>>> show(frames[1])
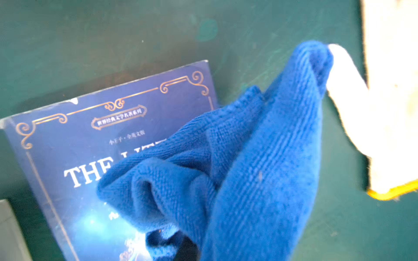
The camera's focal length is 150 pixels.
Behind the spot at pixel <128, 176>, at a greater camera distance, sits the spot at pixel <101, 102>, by 1in.
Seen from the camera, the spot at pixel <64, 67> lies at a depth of 4in.
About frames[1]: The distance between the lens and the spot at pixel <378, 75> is 6in.
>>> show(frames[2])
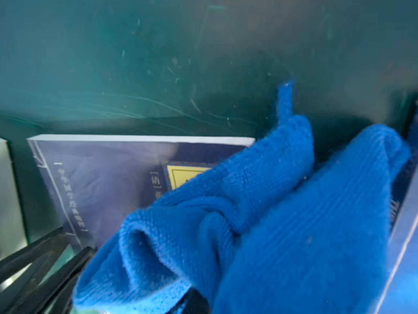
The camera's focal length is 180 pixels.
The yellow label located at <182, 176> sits 4in from the camera.
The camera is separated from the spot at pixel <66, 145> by 4in.
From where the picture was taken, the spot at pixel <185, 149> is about 4in away.
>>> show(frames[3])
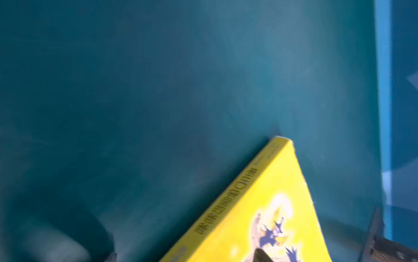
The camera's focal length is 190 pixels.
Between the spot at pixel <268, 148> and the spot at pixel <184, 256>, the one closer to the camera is the spot at pixel <184, 256>.
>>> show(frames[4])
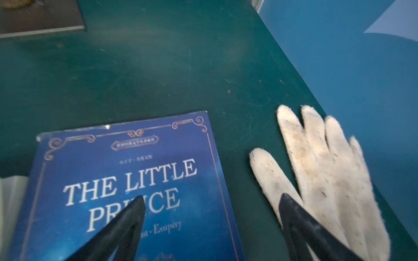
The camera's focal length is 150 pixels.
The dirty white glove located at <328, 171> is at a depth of 7in.
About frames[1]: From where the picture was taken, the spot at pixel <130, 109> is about 4in away.
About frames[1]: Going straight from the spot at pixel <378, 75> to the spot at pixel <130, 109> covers 9in.
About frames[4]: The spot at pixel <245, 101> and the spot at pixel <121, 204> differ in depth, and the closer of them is the spot at pixel <121, 204>.
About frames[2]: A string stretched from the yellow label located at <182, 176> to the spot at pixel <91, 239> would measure 3in.
